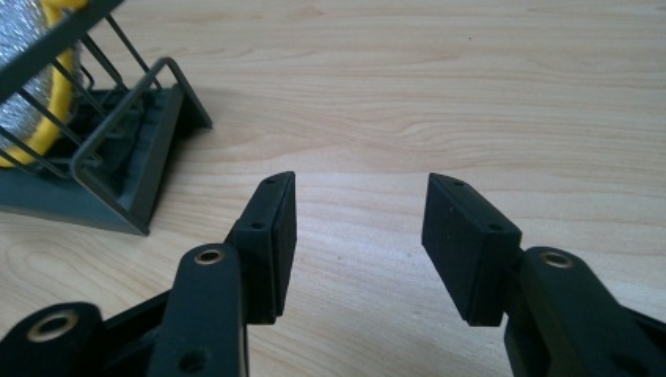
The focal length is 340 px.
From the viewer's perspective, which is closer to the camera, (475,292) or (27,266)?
(475,292)

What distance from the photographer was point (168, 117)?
215mm

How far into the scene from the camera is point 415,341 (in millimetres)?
140

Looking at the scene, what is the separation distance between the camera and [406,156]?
19.7cm

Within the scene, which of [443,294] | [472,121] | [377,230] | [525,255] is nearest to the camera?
[525,255]

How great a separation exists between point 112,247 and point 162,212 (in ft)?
0.113

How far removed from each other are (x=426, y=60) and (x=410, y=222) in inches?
5.31

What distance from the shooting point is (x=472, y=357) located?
13.2cm

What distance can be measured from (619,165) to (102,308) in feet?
0.896

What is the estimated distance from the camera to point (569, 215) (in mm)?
156

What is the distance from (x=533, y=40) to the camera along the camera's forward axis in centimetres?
23.4

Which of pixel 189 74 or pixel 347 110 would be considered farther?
pixel 189 74

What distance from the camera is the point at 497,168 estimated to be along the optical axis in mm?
179

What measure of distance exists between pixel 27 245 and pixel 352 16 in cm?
30.3

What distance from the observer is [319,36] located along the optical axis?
29.7 cm

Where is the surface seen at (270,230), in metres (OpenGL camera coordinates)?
(-0.013, -0.009, -0.074)

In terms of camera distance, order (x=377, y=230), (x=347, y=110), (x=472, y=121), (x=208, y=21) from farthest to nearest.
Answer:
(x=208, y=21) > (x=347, y=110) > (x=472, y=121) > (x=377, y=230)

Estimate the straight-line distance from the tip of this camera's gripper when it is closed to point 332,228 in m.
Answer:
0.069

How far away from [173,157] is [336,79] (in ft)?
0.431

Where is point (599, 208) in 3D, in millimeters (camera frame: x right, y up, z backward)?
(122, -9, -155)

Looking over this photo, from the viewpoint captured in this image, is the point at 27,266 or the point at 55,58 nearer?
the point at 55,58

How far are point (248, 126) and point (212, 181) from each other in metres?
0.050

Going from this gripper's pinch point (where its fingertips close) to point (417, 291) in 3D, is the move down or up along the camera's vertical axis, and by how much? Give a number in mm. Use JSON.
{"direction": "down", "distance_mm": 39}

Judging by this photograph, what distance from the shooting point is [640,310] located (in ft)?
0.425

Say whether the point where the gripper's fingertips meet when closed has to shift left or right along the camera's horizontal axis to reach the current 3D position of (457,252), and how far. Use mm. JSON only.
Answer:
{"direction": "right", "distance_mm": 22}

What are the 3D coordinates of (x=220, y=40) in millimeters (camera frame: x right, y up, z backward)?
(-110, 146, -336)

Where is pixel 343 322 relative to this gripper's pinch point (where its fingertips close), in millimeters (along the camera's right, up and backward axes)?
(-4, -53, -38)
